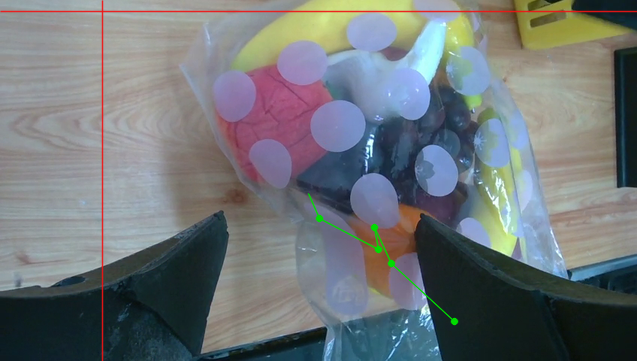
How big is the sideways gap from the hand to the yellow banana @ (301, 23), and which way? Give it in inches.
left 0.4
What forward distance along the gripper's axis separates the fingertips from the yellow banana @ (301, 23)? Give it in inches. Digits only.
3.6
